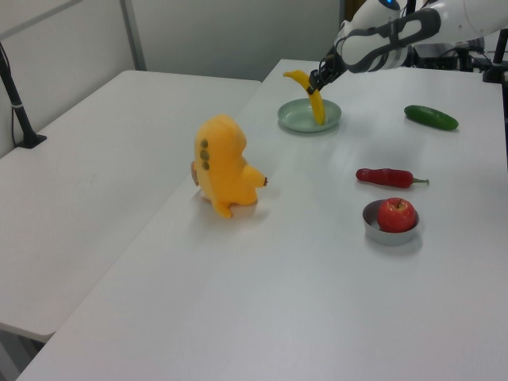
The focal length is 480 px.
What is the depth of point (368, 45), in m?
1.12
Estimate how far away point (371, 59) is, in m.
1.14
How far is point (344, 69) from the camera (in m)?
1.35
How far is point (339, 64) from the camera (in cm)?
133.6
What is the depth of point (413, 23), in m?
1.04
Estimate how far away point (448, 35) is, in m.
1.03
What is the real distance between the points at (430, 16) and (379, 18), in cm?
19.5
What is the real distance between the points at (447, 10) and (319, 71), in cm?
42.4
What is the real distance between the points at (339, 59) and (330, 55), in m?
0.03
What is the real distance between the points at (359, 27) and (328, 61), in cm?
14.5
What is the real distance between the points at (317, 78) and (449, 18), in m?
0.43
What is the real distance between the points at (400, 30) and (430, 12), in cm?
7.2
